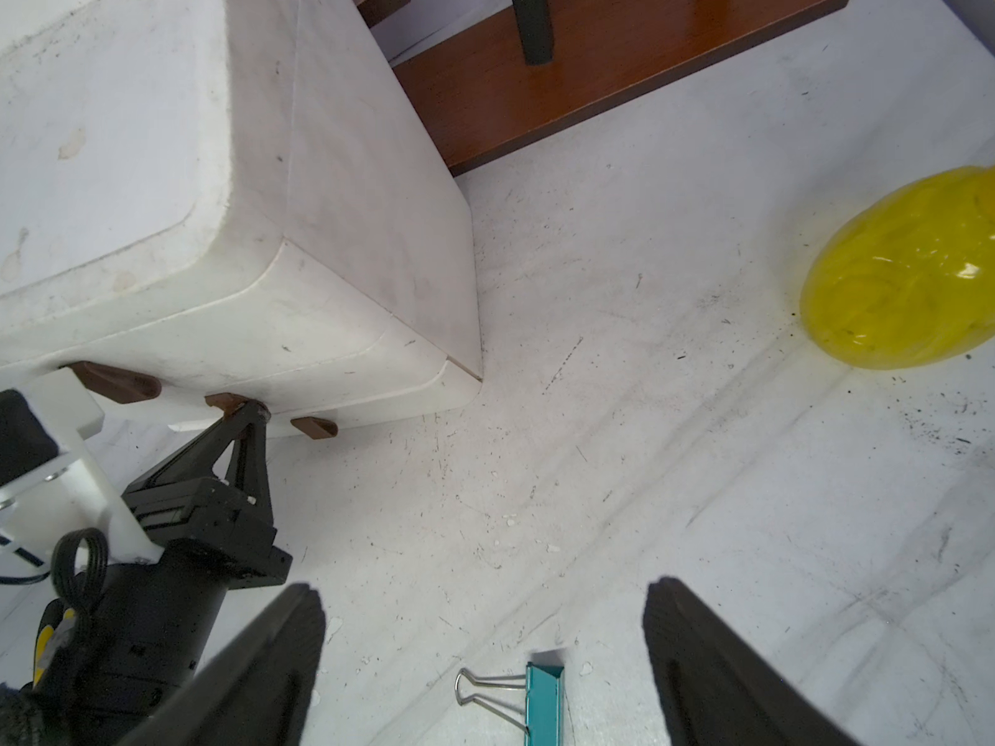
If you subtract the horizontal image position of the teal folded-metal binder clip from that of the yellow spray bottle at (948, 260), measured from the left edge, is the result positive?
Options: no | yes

yes

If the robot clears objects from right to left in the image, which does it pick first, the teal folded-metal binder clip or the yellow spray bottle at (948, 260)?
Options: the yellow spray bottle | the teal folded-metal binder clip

the yellow spray bottle

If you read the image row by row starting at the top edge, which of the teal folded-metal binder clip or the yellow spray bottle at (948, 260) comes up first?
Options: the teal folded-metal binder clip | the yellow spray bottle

the yellow spray bottle

